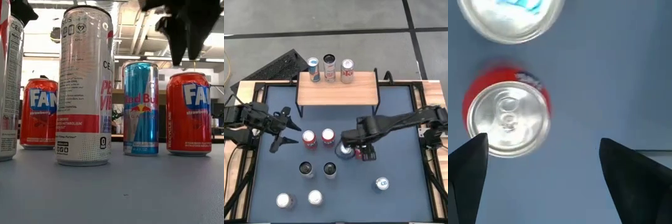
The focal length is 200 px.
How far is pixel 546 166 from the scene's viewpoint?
321 millimetres

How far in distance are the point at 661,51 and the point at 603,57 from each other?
3.51 inches

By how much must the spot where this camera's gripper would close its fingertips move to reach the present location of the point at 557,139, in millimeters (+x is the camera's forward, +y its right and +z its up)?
(200, 2, -21)

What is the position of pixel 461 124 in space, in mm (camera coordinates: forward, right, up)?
(253, -132, -16)

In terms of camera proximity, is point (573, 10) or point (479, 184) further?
point (573, 10)

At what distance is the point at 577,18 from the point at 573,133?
0.161m

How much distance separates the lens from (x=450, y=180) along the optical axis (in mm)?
56

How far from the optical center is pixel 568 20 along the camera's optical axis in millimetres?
252

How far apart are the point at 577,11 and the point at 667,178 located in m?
0.230

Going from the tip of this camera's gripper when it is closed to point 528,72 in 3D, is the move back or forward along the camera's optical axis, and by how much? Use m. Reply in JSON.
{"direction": "forward", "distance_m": 0.148}

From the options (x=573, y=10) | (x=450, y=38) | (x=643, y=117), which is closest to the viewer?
(x=450, y=38)

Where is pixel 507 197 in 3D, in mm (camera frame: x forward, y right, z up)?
(319, -86, -140)

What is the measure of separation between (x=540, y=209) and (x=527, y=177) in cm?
7.5

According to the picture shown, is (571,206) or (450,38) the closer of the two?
(450,38)

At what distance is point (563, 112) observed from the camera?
0.296 meters

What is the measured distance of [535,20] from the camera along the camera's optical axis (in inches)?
4.32

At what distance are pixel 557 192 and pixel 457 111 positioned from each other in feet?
0.697

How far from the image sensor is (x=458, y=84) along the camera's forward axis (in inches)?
9.29

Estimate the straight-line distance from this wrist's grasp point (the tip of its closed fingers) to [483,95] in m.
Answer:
0.062

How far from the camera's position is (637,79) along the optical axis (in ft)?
1.034

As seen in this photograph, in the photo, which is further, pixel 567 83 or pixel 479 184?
pixel 567 83

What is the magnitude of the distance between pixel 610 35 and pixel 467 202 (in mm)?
265

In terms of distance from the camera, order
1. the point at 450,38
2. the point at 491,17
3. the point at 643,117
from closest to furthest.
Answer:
1. the point at 491,17
2. the point at 450,38
3. the point at 643,117

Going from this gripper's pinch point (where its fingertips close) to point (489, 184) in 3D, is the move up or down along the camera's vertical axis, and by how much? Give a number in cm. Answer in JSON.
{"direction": "down", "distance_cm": 9.3}

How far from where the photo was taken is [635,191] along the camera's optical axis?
8.3 centimetres

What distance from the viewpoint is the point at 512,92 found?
0.441 feet

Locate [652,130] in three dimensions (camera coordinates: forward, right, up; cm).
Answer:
(36.3, 15.3, -3.1)
